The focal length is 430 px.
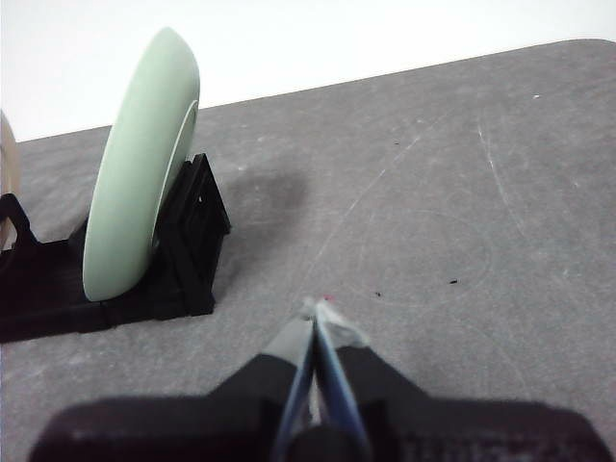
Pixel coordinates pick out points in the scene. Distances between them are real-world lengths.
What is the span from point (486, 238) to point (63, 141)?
2.248 feet

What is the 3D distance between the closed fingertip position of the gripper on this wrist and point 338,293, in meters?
0.18

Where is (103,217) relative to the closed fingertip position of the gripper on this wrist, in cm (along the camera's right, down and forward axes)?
(-11.0, -3.2, 9.3)

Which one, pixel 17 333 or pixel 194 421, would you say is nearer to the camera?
pixel 194 421

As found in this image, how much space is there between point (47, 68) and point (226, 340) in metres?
0.64

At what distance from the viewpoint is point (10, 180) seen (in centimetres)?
37.5

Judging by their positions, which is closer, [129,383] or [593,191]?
[129,383]

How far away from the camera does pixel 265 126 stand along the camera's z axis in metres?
0.61

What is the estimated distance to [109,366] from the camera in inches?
11.38

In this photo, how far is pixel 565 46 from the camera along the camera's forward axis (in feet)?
2.21

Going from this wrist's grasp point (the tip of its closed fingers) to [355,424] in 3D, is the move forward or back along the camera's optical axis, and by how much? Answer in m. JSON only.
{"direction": "back", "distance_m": 0.058}

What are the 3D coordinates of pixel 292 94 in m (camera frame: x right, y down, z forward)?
(-0.039, -0.223, 0.717)

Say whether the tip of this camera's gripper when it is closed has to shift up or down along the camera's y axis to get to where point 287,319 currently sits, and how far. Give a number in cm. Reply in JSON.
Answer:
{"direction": "down", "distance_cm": 3.5}

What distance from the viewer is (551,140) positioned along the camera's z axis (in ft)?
1.43

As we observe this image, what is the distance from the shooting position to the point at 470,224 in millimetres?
346

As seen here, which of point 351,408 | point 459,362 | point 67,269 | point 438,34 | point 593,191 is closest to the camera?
point 351,408

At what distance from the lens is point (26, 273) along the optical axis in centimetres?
38.5

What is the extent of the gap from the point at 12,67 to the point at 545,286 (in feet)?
2.65

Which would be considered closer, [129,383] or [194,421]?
[194,421]

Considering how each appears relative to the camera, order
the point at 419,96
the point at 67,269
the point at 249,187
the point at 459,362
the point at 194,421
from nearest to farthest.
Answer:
the point at 194,421, the point at 459,362, the point at 67,269, the point at 249,187, the point at 419,96

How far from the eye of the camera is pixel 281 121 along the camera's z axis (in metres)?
0.62

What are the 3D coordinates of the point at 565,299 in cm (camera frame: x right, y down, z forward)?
(15.3, 4.3, 26.8)

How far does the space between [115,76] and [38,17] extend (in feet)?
0.43

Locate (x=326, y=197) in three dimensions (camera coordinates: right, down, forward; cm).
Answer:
(1.1, -3.1, 42.2)

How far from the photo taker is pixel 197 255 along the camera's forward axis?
30.9cm

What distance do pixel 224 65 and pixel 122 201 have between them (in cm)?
53.4

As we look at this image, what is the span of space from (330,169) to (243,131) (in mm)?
198
